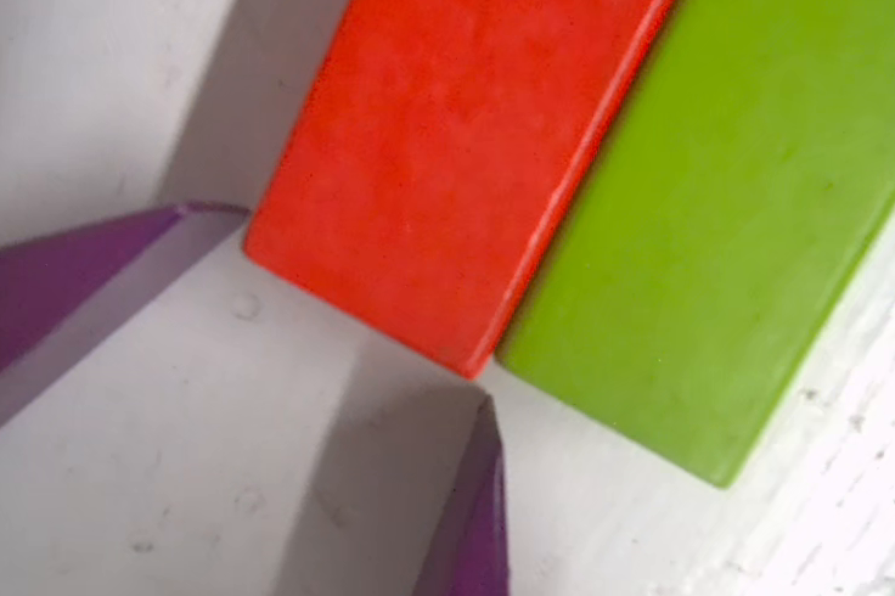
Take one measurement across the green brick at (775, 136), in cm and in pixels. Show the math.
Actual span ≈ 2.9 cm
Edges: (646, 61), (892, 205)
Span in the image = √((892 - 646)² + (205 - 61)²) = 285 px
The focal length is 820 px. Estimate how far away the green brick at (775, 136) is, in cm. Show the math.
Depth = focal length × actual span / span in the image = 820 × 2.9 / 285 = 8.3 cm
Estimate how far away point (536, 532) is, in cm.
12.3
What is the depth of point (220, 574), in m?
0.127
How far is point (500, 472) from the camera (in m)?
0.094
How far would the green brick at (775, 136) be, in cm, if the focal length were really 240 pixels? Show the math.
Depth = focal length × actual span / span in the image = 240 × 2.9 / 285 = 2.4 cm
